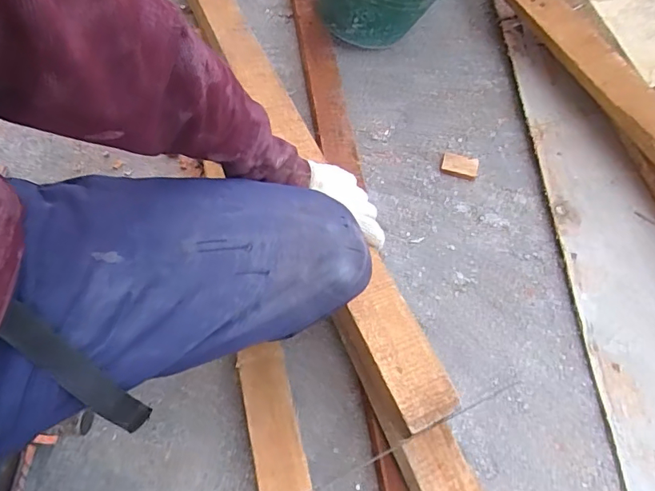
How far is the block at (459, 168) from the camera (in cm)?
72.7
